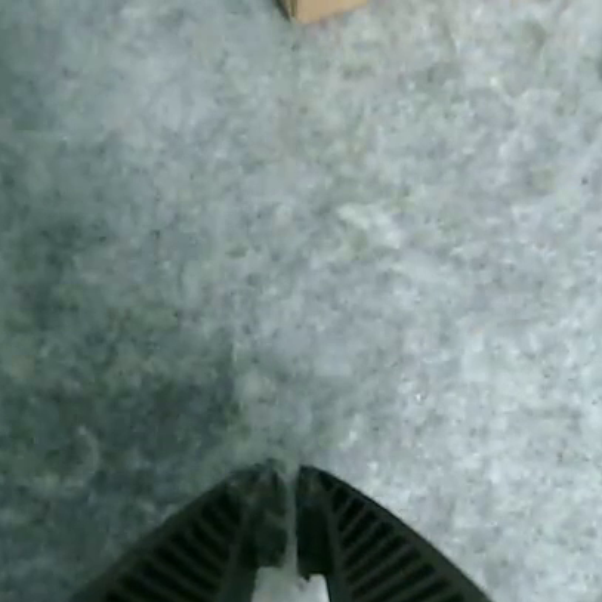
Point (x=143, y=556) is 1.4 inches above the table.
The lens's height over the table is 5.4 inches.
